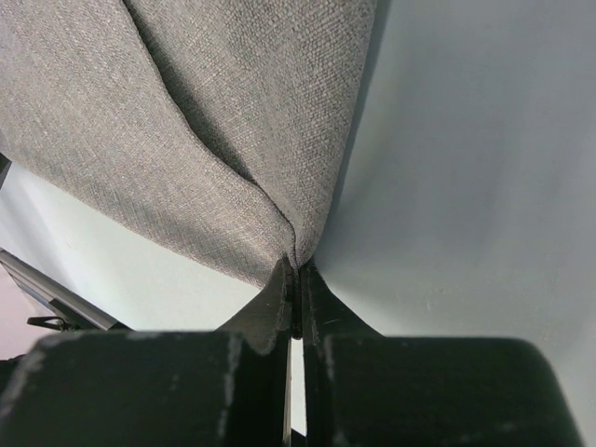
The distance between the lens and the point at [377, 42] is 3.6 inches.
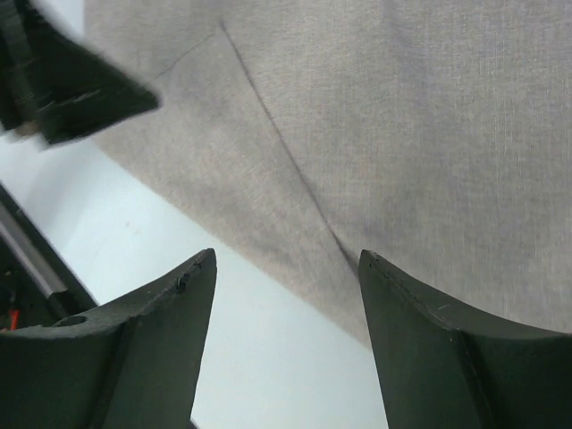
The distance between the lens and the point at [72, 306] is 16.3 inches.
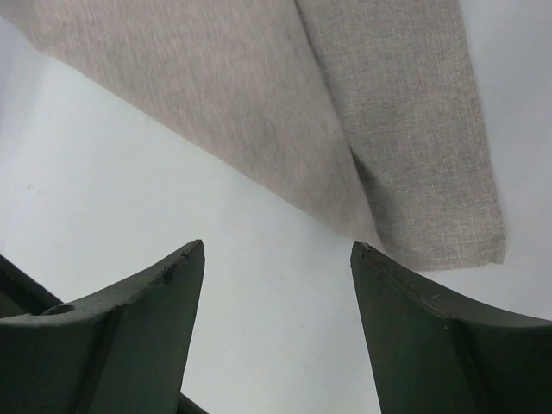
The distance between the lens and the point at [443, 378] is 2.7 inches.
